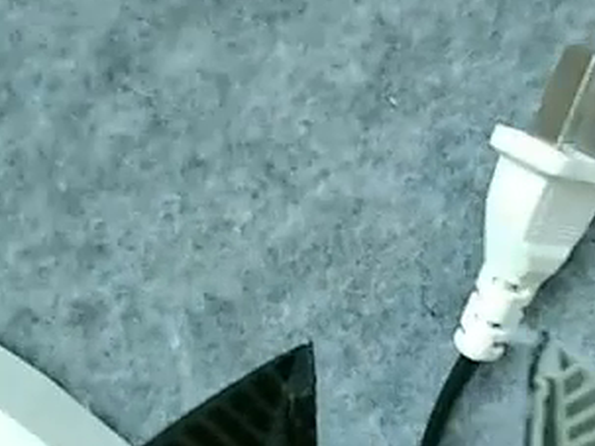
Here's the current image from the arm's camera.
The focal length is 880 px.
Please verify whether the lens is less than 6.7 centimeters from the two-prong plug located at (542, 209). nope
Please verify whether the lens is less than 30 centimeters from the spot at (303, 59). yep
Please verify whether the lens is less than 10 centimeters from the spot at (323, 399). nope
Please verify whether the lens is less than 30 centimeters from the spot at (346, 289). yep
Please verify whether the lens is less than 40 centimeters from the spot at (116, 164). yep
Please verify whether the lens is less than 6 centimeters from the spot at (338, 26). nope
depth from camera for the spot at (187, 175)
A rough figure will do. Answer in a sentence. The estimated depth of the spot at (187, 175) from the camera is 16 centimeters.
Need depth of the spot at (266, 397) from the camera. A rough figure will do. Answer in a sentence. The spot at (266, 397) appears at a camera distance of 12 centimeters.
